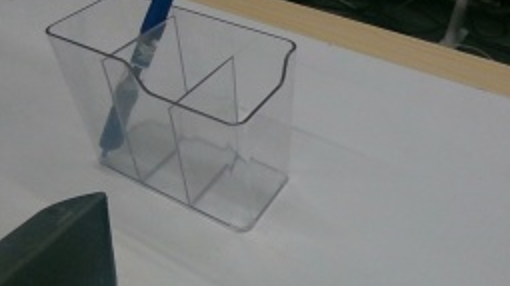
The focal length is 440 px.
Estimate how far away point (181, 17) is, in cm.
25.8
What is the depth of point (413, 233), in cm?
27.1
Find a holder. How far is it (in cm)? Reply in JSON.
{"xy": [245, 131], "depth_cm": 21.1}
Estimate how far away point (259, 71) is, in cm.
24.9
